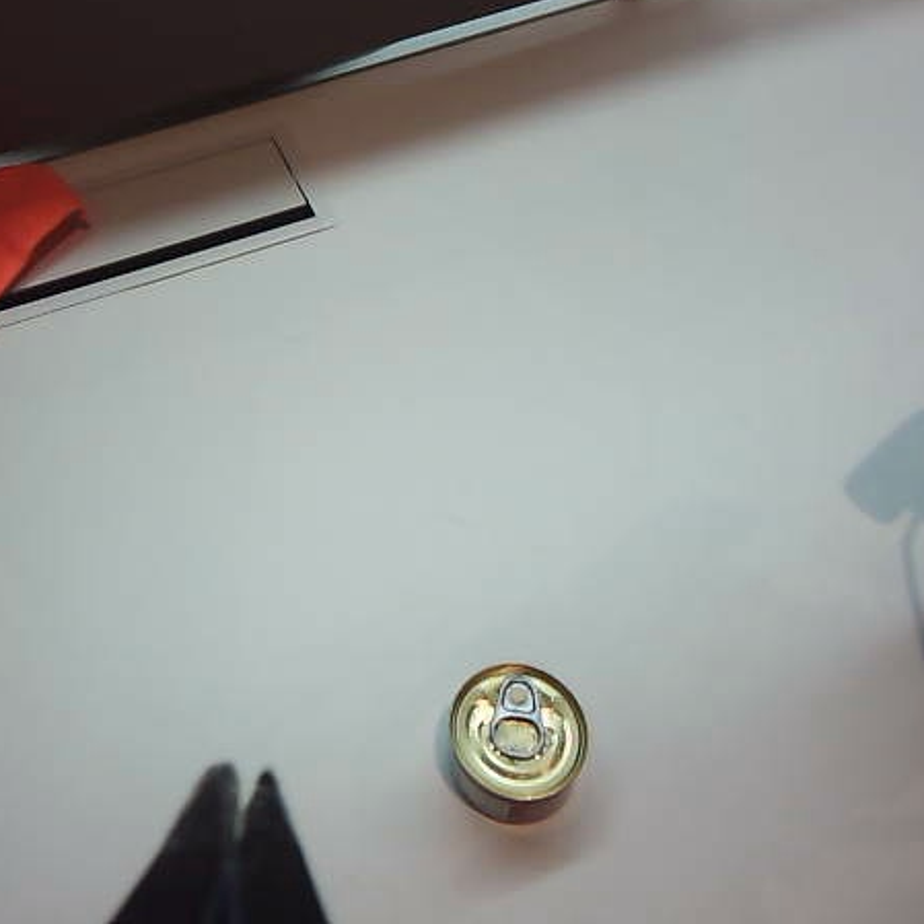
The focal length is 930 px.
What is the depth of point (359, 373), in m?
0.540
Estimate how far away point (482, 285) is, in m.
0.575
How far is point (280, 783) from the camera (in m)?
0.405
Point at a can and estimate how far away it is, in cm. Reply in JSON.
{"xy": [515, 719], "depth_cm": 34.2}
